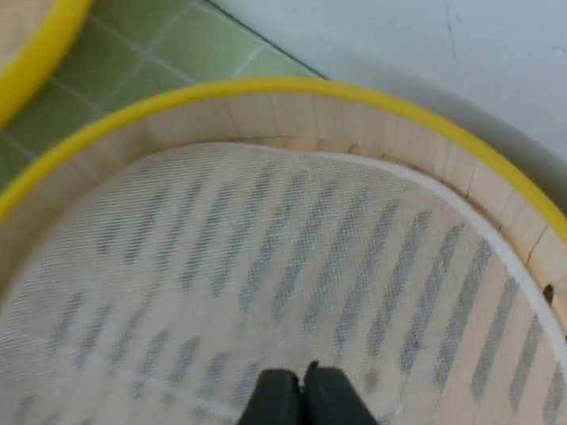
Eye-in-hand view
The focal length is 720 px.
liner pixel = (268, 255)
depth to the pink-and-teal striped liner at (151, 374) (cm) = not visible
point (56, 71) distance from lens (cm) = 37.3
